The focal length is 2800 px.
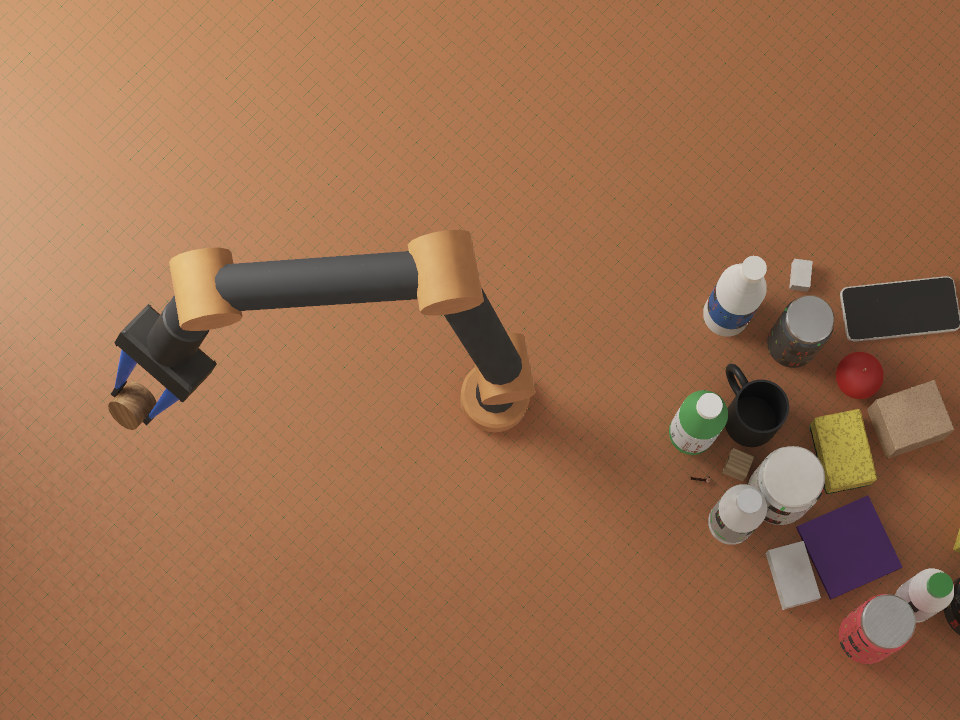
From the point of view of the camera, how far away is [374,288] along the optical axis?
9.380ft

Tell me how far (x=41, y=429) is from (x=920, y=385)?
3.618ft

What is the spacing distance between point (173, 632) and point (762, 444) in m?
0.776

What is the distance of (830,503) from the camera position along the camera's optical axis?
3.538 m

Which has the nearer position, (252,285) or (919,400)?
(252,285)

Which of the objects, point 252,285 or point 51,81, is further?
point 51,81

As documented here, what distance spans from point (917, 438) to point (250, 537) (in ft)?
2.762

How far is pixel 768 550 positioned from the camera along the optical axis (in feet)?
11.471

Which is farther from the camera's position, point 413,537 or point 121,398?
point 413,537

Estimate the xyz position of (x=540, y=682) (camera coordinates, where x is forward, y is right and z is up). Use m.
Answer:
(3.465, 0.075, -0.399)

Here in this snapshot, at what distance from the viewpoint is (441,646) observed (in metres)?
3.468

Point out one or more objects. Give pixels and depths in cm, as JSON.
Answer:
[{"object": "bottle", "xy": [927, 593], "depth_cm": 338.8}, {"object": "block", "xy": [800, 275], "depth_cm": 357.9}]

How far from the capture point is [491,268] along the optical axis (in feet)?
11.746

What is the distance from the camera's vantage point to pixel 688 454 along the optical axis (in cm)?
354.0

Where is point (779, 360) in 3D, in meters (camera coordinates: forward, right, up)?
(3.556, 0.380, -0.001)

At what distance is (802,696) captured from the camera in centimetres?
348.1

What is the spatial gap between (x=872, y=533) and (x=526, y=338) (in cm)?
50.1

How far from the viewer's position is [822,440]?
351.4 cm
